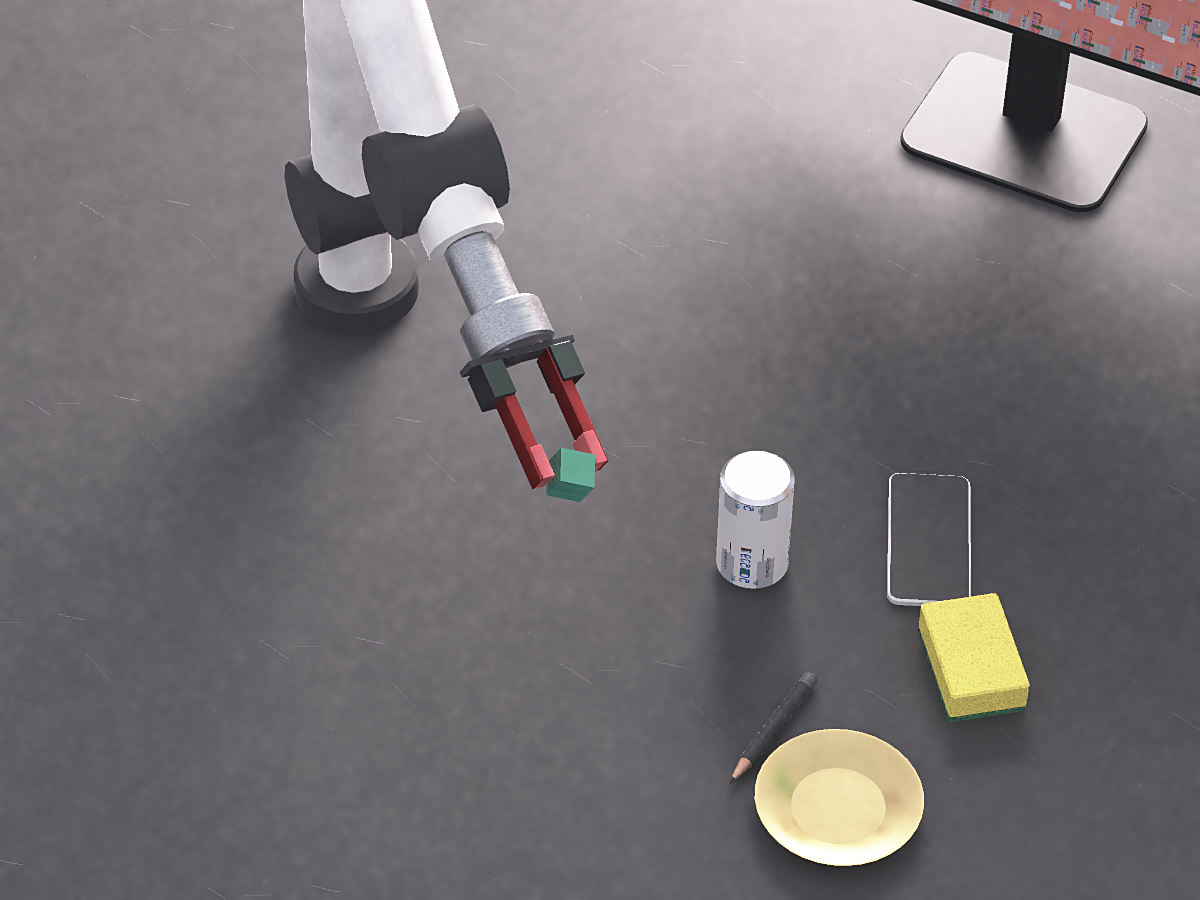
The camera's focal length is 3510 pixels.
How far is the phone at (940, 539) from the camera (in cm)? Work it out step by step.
True size ≈ 7.5 cm
Edges: (888, 539), (970, 539)
Size in pixels = 970 - 888 = 82 px
Distance = focal length * true size / size in pixels = 3510 * 7.5 / 82 = 321.0 cm
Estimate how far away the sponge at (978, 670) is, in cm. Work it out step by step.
True size ≈ 11.5 cm
Edges: (954, 599), (993, 715)
Size in pixels = sqrt((993 - 954)^2 + (715 - 599)^2) = 122 px
Distance = focal length * true size / size in pixels = 3510 * 11.5 / 122 = 330.9 cm
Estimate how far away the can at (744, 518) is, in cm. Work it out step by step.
True size ≈ 6.5 cm
Edges: (718, 517), (790, 522)
Size in pixels = sqrt((790 - 718)^2 + (522 - 517)^2) = 72 px
Distance = focal length * true size / size in pixels = 3510 * 6.5 / 72 = 316.9 cm
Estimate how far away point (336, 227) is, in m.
3.302
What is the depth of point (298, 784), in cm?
303.9
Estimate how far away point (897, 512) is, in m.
3.244
